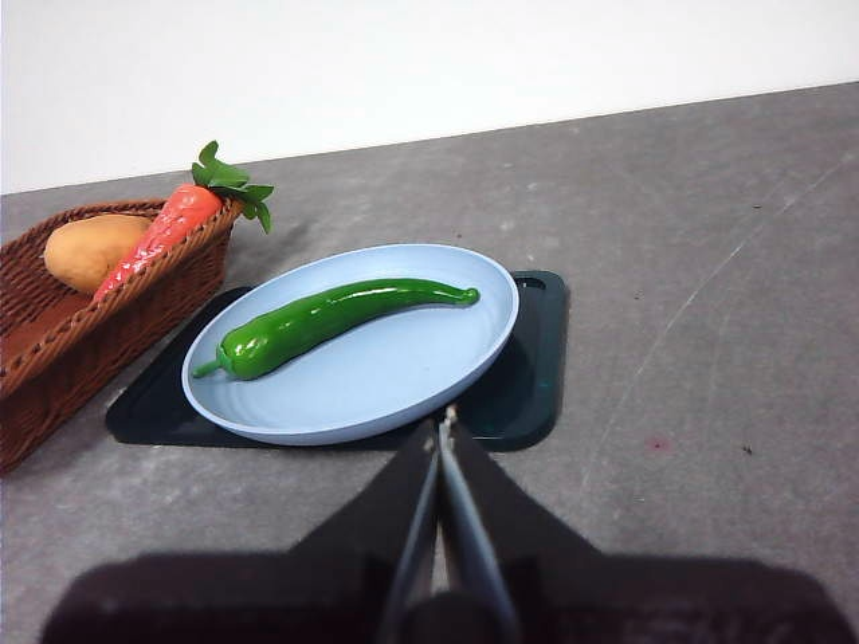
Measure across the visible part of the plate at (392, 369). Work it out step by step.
True size: about 18.8 cm
Edges: (188, 400), (517, 291)
Size in the image = sqrt((517 - 188)^2 + (400 - 291)^2) = 347 px
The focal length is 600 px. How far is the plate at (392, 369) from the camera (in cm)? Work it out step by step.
Depth = focal length * true size / size in the image = 600 * 18.8 / 347 = 32.5 cm
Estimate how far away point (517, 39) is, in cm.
66.8
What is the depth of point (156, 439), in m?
0.34
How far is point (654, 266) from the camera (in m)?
0.40
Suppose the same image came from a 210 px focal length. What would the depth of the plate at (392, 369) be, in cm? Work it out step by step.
Depth = focal length * true size / size in the image = 210 * 18.8 / 347 = 11.4 cm
